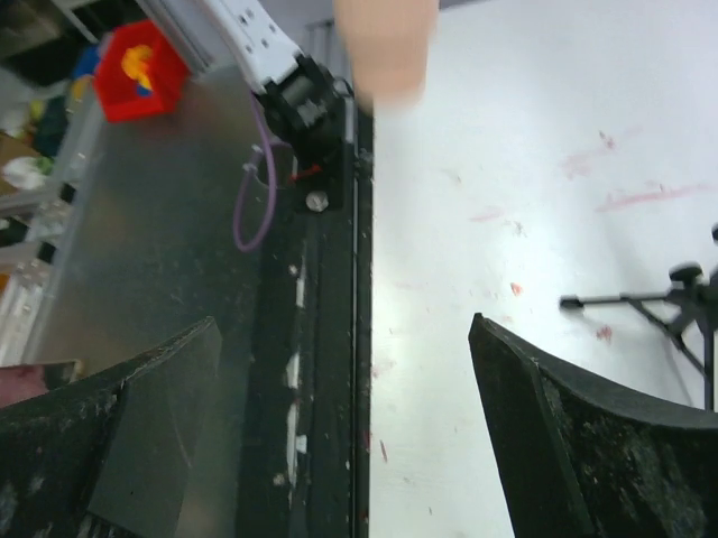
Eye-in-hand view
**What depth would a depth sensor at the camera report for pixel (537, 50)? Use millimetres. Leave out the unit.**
595

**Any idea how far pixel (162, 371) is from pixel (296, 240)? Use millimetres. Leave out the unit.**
474

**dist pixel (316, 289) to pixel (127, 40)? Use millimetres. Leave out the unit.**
693

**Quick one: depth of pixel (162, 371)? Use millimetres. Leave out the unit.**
106

